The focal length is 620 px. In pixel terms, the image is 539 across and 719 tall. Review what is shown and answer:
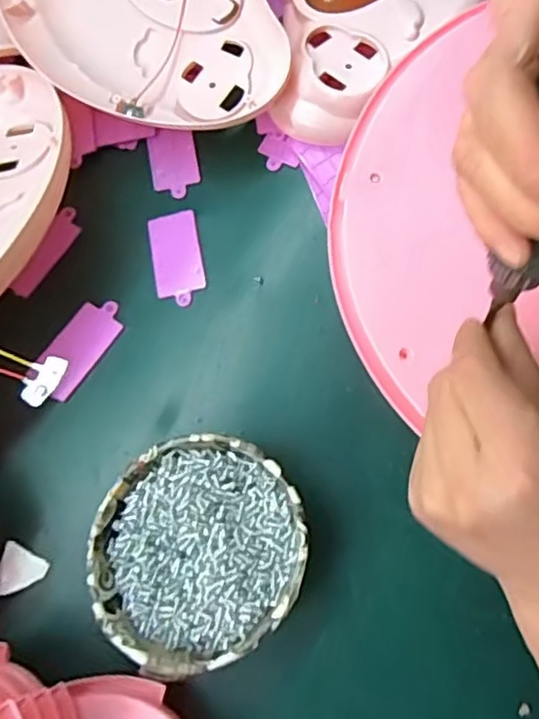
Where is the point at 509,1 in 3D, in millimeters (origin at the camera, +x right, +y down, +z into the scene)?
(59, -89, 134)

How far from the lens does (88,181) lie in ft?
1.563

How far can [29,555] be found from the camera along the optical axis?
0.428 metres

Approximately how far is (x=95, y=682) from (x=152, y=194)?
11.77 inches

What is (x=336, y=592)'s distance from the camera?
15.42 inches

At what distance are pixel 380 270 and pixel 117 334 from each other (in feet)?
0.635

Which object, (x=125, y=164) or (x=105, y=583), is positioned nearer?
(x=105, y=583)

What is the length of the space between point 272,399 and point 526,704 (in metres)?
0.225

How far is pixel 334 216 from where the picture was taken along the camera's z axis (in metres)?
0.363

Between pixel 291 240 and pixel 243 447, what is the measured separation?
147 millimetres

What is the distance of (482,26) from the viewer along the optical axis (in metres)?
0.358

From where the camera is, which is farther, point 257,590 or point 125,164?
point 125,164

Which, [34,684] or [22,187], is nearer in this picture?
[34,684]

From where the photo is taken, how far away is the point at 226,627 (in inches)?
14.36

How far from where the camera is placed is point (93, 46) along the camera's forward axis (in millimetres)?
467

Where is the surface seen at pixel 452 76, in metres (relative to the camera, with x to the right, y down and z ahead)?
(0.116, -0.182, 0.360)

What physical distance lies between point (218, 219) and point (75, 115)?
13.0 centimetres

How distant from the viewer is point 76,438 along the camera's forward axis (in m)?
0.443

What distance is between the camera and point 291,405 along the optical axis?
1.369ft

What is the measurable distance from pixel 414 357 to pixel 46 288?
0.267 m

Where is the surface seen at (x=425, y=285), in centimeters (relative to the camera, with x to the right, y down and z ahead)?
(9.0, -4.4, 34.2)

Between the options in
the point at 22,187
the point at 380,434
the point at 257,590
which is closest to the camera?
the point at 257,590

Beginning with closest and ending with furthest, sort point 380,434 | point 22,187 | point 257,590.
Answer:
point 257,590 < point 380,434 < point 22,187
